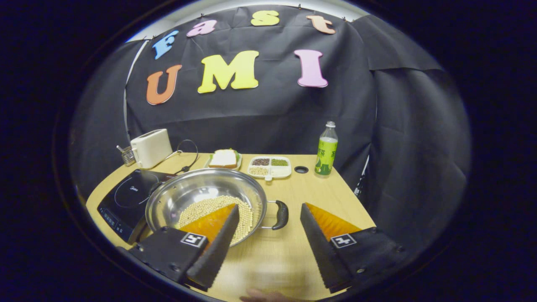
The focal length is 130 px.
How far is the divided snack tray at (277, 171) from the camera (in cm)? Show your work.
True span: about 15.9 cm
Opposite edges: (247, 168), (291, 168)
Span in pixels = 291 - 247 = 44 px
Distance from the camera = focal length * true span / span in pixels = 130 * 15.9 / 44 = 47.0 cm
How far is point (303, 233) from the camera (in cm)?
23.2
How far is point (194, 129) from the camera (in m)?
0.703
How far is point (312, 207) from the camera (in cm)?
12.8
